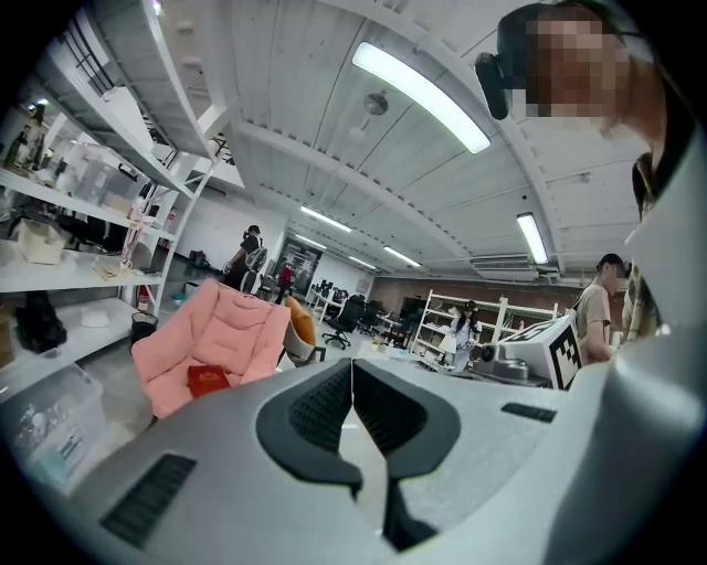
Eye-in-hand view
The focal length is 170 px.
Estimate the extra distance from the camera to the surface at (330, 349) compared with the surface at (351, 180). A rough figure will do.
0.8 metres, approximately.

Which of the surface at (440, 220) and the surface at (322, 137) is at the front, depth-wise?
It looks like the surface at (322, 137) is nearer.

Please tell me the depth of the surface at (415, 320) as seen from the camera. A rough figure will do.
Maybe 4.4 metres.

For this image, determine the depth of the surface at (390, 195). A rough figure will do.
Approximately 2.5 metres.

How far back from the lens is the surface at (320, 330)? A rough figure will do.
Somewhere near 3.9 metres.

